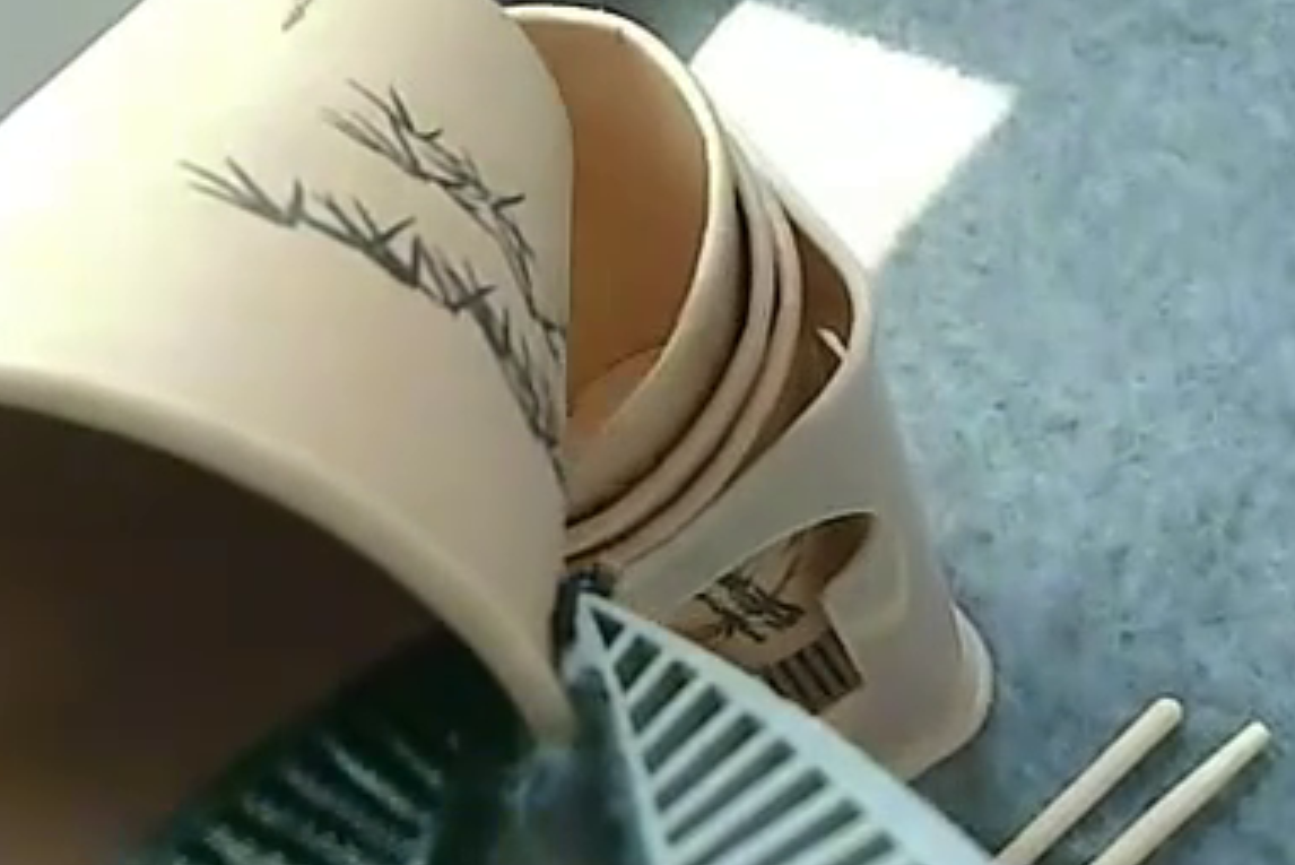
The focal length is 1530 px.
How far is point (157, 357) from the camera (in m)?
0.10
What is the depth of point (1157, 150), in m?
0.38
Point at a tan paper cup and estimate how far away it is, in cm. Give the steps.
Location: (649, 198)
Edges: (615, 14), (663, 452)
Apparent size = √((663 - 615)² + (452 - 14)²) = 441 px
Real size ≈ 5.7 cm
Distance from the camera = focal length · real size / apparent size = 1530 · 5.7 / 441 = 19.8 cm
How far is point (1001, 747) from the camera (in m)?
0.32
